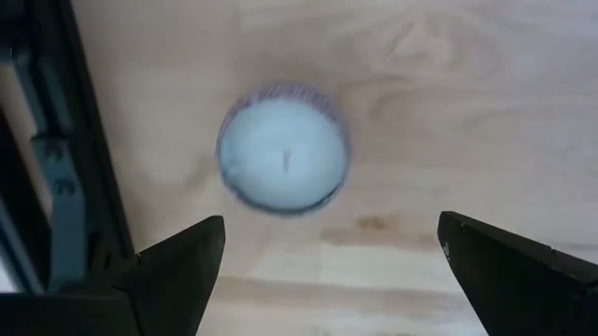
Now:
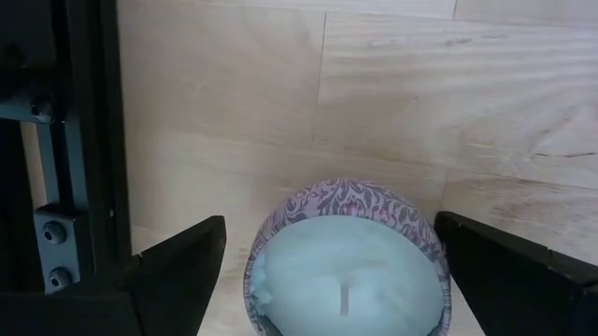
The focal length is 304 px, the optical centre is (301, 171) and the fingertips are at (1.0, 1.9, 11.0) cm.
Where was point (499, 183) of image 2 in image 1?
[376, 80]
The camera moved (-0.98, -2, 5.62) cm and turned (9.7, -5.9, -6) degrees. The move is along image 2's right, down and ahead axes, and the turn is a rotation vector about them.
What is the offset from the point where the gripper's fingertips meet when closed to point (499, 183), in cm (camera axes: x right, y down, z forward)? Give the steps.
Same point in image 1: (376, 80)
Lens distortion: small
With the camera's turn undone = (376, 80) rotated by (-9.7, 5.9, 6) degrees = (414, 142)
Parallax in x = 414 - 499 = -85 px
Pixels from centre = 414 - 301 = 113 px
Depth = (focal length · move right - pixels from centre · move ahead) / parallax = (304 · (-0.98) - 113 · 5.62) / (-85) = (-297.92 - 635.06) / (-85) = -932.98 / (-85) = 11.0 cm
Right of the camera ≈ 7.3 cm
Down from the camera ≈ 0.5 cm
From the fingertips = (right, down, depth) - fingertips = (7.3, 0.5, 11.0) - (1.0, 1.9, 11.0) = (6.3, -1.4, 0.0) cm
Between the fingers? no
